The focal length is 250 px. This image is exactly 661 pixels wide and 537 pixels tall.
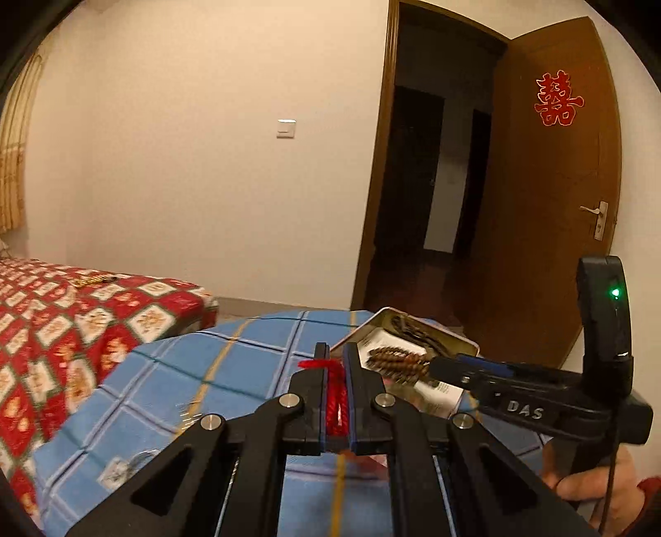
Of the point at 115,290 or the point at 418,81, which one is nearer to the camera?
the point at 115,290

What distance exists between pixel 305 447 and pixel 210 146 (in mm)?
1406

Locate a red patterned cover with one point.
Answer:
(62, 331)

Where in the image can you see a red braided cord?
[336, 403]

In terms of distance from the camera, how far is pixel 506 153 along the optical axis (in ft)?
3.645

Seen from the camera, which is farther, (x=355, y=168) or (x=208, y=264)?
(x=208, y=264)

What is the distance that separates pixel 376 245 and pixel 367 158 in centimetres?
188.5

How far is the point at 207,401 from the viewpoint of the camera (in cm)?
22.9

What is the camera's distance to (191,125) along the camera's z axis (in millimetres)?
997

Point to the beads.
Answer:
[397, 357]

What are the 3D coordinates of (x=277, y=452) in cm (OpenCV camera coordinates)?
(-1.5, 4.5, 5.7)

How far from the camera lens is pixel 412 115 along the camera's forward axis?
2347mm

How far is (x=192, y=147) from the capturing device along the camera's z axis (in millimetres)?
1051

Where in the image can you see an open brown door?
[550, 207]

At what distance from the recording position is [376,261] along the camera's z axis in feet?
8.897

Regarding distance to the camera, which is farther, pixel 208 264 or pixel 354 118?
pixel 208 264

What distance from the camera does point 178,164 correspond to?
3.537 ft

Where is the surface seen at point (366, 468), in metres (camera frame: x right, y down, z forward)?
(0.031, 0.170, 0.190)

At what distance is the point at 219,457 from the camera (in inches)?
2.18

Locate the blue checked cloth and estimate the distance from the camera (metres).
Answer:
(231, 372), 0.272 metres

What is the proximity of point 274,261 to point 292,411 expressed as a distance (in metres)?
1.324

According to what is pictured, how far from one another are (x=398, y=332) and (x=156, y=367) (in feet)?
1.097

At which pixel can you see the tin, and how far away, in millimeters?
(388, 314), 363 millimeters
